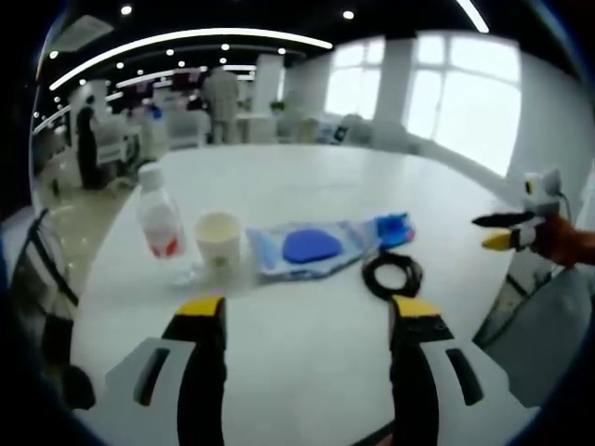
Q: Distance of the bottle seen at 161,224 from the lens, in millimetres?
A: The camera depth at the bottle seen at 161,224 is 180 mm.
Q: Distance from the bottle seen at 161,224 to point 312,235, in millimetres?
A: The 3D distance between point 312,235 and the bottle seen at 161,224 comes to 251 mm.
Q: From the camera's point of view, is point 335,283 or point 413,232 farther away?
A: In this photo, of point 413,232 and point 335,283, the more distant one is point 413,232.
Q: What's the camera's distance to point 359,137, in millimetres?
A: Judging by eye, point 359,137 is 2311 mm from the camera.
